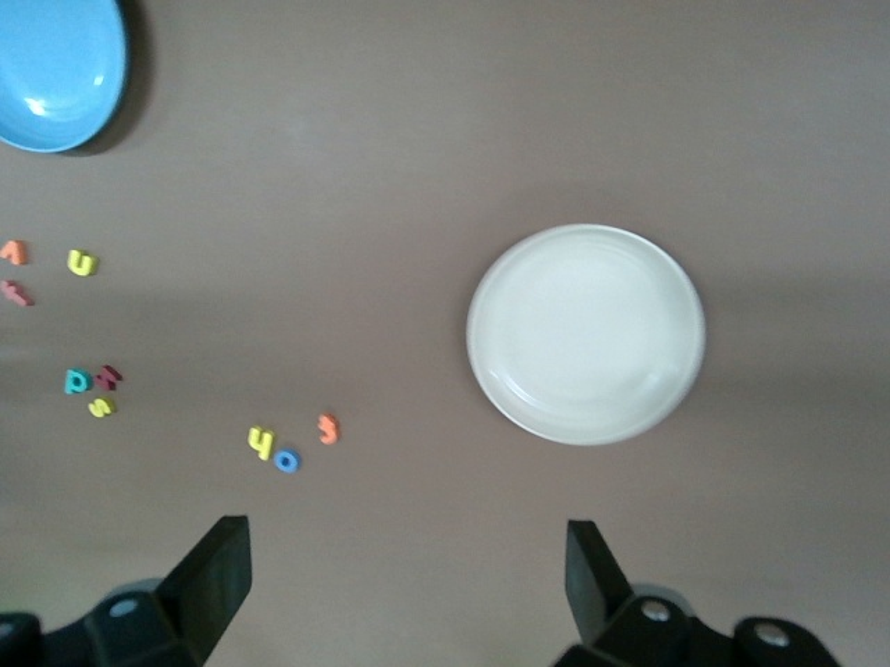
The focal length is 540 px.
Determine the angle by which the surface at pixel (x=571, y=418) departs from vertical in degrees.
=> 70
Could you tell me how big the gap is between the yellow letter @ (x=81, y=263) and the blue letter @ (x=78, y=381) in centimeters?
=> 11
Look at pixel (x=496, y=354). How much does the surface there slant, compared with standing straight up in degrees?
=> 67
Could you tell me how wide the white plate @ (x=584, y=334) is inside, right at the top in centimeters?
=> 19
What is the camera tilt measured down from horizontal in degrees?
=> 72
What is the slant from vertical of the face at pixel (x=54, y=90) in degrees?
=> 90
